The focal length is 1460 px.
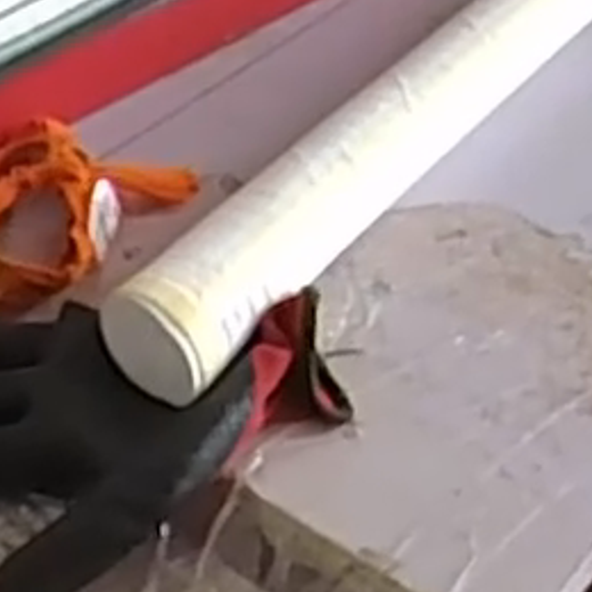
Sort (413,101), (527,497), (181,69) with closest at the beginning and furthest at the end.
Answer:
(527,497), (413,101), (181,69)

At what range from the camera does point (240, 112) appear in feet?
2.519

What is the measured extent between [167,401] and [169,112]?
23.2 centimetres

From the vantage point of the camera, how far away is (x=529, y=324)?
638 millimetres

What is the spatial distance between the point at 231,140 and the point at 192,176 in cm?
5.7

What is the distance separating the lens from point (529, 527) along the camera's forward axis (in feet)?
1.811

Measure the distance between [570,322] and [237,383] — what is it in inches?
6.32

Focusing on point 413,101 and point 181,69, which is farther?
point 181,69

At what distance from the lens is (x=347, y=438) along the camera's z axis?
58.3 centimetres

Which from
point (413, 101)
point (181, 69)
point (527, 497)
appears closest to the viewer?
point (527, 497)

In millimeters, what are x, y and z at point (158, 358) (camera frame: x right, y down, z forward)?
(-53, 24, 568)

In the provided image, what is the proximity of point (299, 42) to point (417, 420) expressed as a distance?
293 millimetres

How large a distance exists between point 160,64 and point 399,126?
162 millimetres

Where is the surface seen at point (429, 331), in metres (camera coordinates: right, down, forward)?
(0.057, 0.015, 0.629)

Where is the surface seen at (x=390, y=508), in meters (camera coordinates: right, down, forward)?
(0.036, 0.080, 0.557)

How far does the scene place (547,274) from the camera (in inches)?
26.20

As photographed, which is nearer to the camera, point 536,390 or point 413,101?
point 536,390

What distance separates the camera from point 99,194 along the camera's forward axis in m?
0.658

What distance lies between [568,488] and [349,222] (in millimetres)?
156

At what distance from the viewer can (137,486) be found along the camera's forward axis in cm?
54.9

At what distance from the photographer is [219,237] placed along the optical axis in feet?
1.942

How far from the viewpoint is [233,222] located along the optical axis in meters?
0.600
